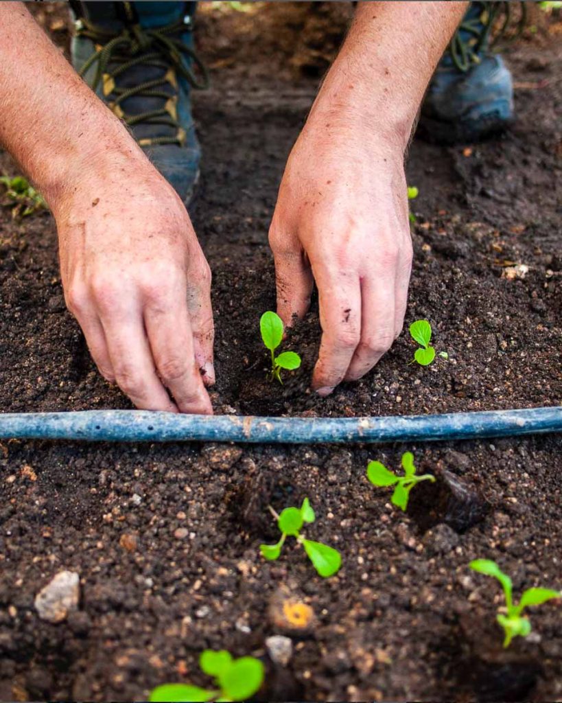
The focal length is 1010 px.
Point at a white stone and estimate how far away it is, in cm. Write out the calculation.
Pixel: (58, 596)
Endpoints: (42, 619), (75, 573)
Size in the image = √((75 - 42)² + (619 - 573)²) = 57 px
True size ≈ 2.7 cm
Depth = focal length · true size / size in the image = 1010 · 2.7 / 57 = 47.8 cm
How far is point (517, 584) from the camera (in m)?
0.49
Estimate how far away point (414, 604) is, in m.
0.48
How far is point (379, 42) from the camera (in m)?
0.60
